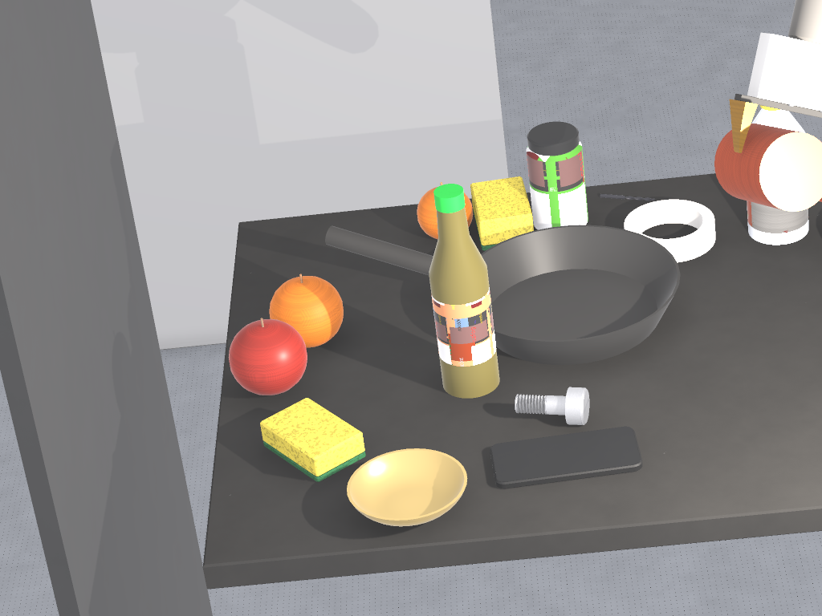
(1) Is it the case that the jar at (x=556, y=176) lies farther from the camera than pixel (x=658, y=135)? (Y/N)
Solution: N
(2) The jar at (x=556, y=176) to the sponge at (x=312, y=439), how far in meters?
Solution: Looks like 0.49 m.
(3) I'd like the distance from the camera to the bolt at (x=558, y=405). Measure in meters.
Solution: Close to 2.46 m.
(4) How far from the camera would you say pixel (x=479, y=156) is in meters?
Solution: The depth is 4.17 m.
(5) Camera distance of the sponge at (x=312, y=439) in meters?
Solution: The depth is 2.45 m.
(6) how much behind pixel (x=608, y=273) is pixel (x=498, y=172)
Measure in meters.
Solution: 1.48 m more distance.
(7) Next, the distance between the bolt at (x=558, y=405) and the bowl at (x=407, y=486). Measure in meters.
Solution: 0.18 m or so.
